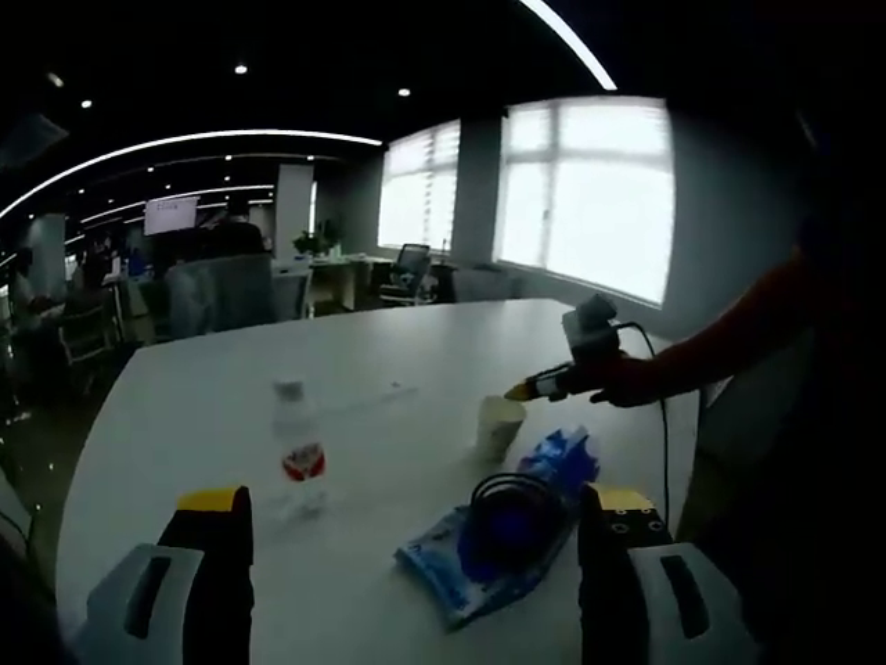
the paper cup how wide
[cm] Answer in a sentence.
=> The paper cup measures 6.0 cm across.
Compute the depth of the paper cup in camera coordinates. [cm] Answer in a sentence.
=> In camera coordinates, the paper cup has a depth of 40.4 cm.
